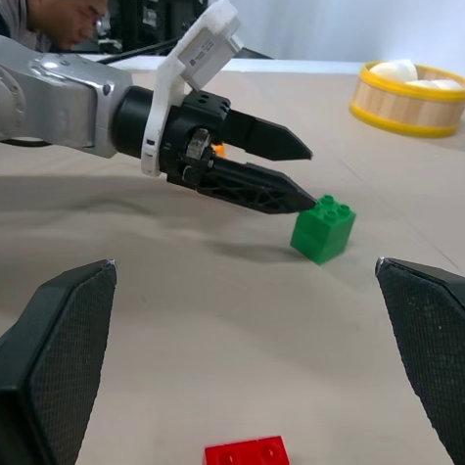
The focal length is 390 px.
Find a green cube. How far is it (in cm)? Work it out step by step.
Pixel: (323, 227)
Endpoints: (307, 257), (337, 203)
Size in pixels = sqrt((337 - 307)^2 + (257 - 203)^2) = 62 px
Real size: about 4.7 cm
Depth = focal length * real size / size in pixels = 390 * 4.7 / 62 = 29.6 cm
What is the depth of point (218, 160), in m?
0.259
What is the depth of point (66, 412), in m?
0.068
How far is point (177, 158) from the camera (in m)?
0.255
